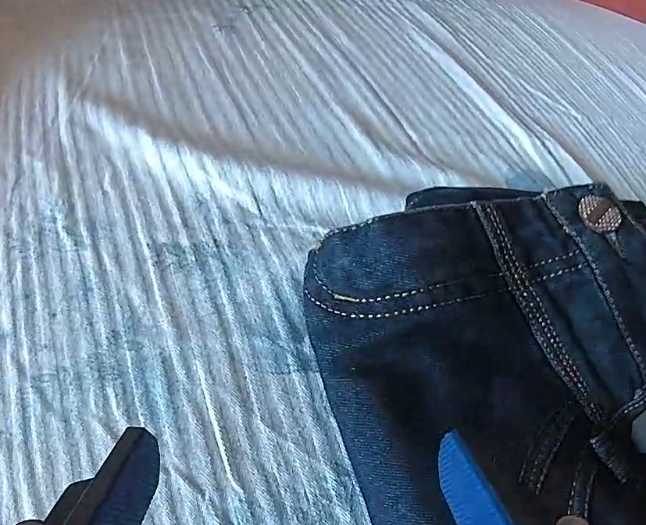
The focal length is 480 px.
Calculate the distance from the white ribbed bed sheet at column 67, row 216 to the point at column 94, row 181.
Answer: 2.5 centimeters
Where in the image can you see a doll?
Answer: Not in this picture
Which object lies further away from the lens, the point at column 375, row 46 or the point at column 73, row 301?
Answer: The point at column 375, row 46
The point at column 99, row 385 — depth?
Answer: 16.7 centimeters
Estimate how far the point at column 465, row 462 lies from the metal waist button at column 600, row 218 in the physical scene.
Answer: 13.4 centimeters
